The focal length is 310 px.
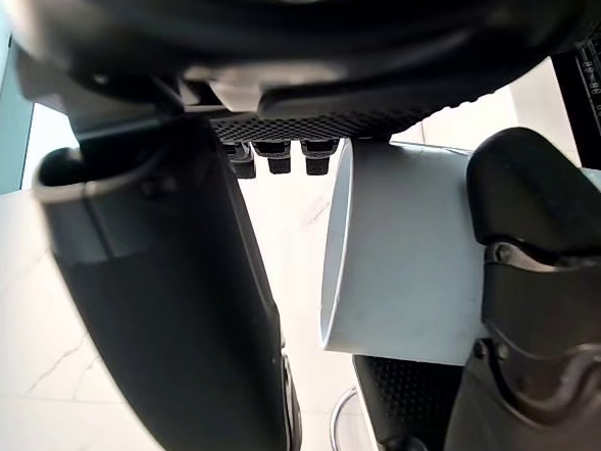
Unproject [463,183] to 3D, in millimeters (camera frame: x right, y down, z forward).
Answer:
(51, -13, 99)

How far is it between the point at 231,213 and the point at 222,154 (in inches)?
0.55

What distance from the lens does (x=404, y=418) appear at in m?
0.121

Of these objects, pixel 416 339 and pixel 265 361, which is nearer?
pixel 265 361

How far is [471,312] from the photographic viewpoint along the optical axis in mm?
94

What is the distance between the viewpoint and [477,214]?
9.3 cm

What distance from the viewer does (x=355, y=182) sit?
10.0 cm

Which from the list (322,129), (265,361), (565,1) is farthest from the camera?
(322,129)

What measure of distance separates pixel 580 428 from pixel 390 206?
66 mm

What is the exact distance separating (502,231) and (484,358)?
3.4cm

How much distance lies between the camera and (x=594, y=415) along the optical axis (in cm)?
5.9

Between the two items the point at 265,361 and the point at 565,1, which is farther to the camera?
the point at 265,361

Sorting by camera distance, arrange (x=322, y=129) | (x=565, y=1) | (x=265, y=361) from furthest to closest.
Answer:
(x=322, y=129) → (x=265, y=361) → (x=565, y=1)

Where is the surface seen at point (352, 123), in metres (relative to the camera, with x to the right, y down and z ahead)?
(0.014, -0.028, 0.087)

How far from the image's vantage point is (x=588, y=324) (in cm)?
6.5

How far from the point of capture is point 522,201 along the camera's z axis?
0.079 m

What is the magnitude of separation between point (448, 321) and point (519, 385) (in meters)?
0.024

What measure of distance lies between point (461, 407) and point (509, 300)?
3.3cm

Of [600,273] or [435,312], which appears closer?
[600,273]

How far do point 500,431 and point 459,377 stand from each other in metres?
0.042

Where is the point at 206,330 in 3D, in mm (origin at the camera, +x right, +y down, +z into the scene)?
(-18, 20, 59)

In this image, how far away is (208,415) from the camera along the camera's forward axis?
6.4 centimetres

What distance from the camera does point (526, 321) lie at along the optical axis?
0.076 metres
